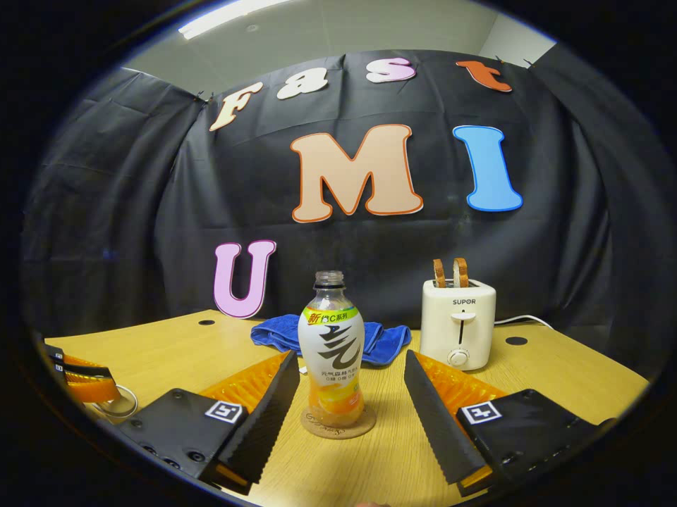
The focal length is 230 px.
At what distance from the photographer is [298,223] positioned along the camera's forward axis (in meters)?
0.71

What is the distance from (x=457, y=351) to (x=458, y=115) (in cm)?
81.2

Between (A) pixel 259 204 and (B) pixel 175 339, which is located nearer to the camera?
(B) pixel 175 339

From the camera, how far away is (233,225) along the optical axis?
83.3 cm

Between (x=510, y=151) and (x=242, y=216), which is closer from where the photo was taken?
(x=510, y=151)

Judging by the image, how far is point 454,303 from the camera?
31.1 centimetres

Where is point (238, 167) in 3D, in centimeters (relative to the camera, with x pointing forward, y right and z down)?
(81.0, -42.3, -40.4)

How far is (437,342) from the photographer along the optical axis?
325 mm

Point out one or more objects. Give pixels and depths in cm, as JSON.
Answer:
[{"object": "bottle", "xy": [331, 352], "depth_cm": 18.5}, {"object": "coaster", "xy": [338, 425], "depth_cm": 19.5}, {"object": "white toaster", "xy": [457, 324], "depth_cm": 30.4}]

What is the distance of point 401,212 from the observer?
2.020 ft

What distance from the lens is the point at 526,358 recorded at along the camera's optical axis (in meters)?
0.28

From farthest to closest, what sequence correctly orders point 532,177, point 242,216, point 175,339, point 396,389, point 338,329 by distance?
point 242,216
point 532,177
point 175,339
point 396,389
point 338,329

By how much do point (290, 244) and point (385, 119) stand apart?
57.3cm

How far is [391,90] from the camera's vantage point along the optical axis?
610 mm

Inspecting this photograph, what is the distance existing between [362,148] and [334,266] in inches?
16.74

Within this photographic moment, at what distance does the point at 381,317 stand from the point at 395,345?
198mm

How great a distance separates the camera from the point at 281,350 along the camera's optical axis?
0.45 meters

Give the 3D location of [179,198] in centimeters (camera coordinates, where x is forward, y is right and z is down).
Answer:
(86.5, -77.5, -30.4)
